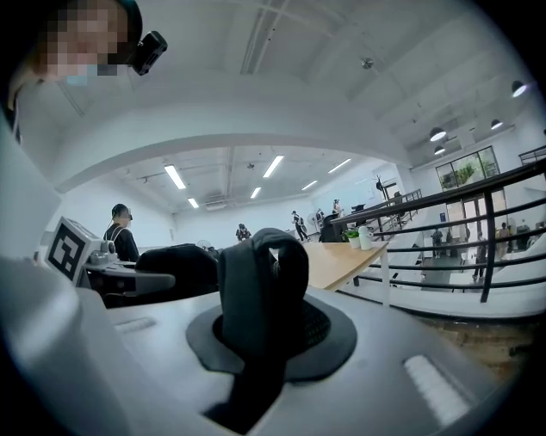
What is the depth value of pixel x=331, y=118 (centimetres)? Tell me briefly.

It's roughly 192 centimeters from the lens.

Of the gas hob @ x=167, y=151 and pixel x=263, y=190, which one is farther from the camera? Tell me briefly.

The camera can't see the gas hob from here.

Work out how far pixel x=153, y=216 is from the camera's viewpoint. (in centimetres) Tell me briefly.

I'd estimate 387 centimeters.

